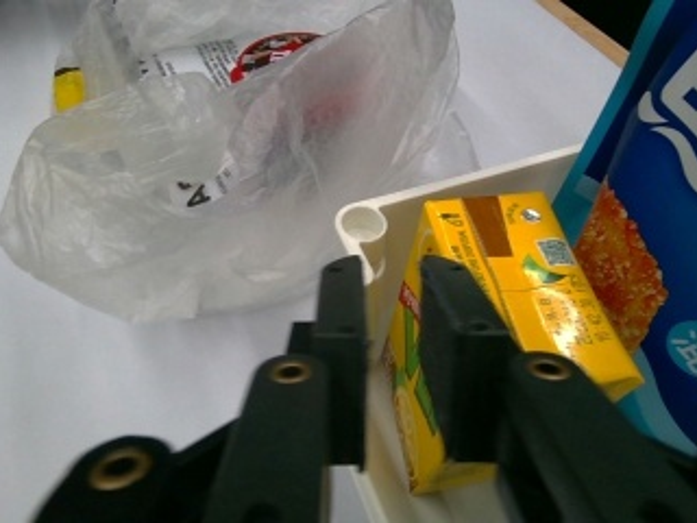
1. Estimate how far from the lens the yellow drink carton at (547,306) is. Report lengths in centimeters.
Approx. 12.2 cm.
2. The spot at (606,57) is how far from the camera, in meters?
Approx. 0.407 m.
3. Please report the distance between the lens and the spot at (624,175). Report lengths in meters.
Approx. 0.150 m.
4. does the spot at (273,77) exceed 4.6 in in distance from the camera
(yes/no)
Yes.
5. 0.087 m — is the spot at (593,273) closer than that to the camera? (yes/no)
No.
